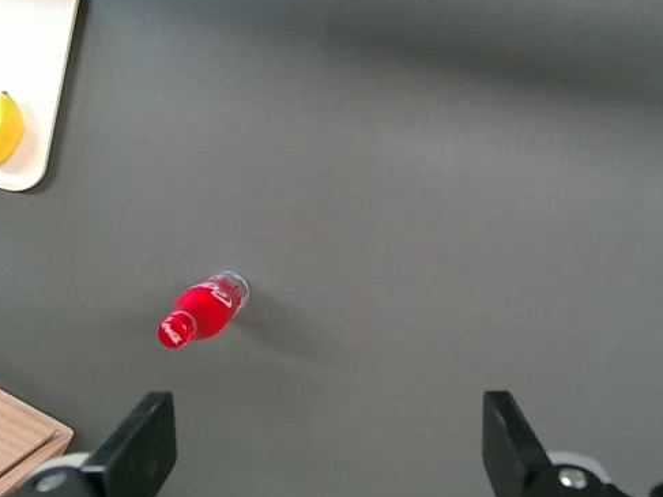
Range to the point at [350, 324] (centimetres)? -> 66 centimetres
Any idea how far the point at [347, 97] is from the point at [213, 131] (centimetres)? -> 16 centimetres
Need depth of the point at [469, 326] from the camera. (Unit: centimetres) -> 65 centimetres
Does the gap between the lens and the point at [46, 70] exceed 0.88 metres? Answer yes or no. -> no
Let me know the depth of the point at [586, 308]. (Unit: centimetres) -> 64 centimetres
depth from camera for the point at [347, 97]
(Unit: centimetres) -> 63 centimetres
